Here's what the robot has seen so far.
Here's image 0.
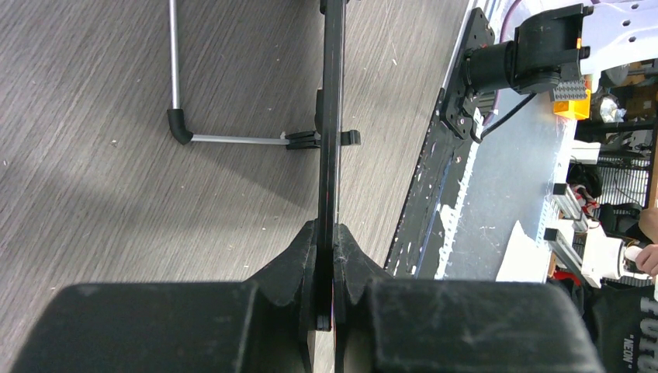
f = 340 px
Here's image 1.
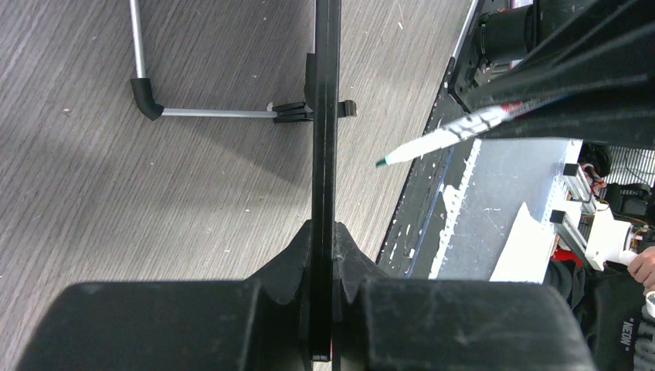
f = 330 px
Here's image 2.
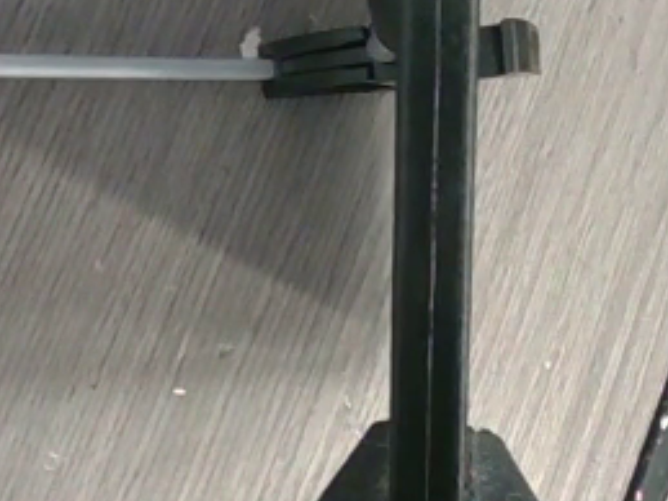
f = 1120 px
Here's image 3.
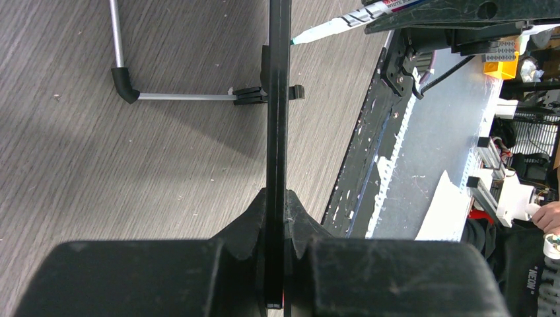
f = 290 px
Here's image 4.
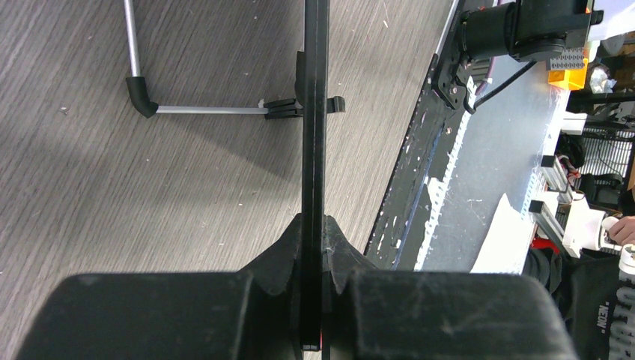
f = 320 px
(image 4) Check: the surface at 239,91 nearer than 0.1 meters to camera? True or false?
false
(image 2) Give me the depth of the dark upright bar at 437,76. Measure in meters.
around 0.08 meters
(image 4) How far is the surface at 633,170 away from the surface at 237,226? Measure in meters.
around 3.95 meters
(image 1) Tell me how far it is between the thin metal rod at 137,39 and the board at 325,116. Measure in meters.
around 0.18 meters
